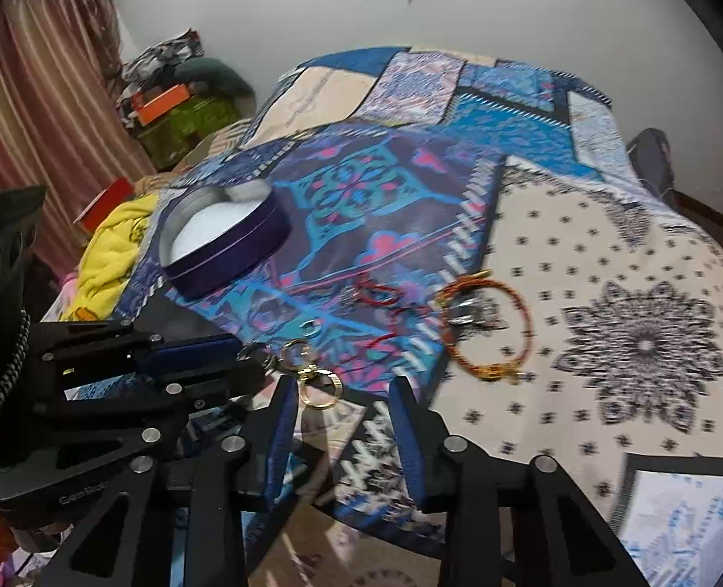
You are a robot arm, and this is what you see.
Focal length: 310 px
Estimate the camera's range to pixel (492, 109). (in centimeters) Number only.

44.6

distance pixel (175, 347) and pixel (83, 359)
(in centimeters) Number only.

5.1

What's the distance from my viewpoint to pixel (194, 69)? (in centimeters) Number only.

108.6

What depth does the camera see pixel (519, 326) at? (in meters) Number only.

0.153

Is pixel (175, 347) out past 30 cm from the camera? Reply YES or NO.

NO.

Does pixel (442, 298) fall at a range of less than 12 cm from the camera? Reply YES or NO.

NO.

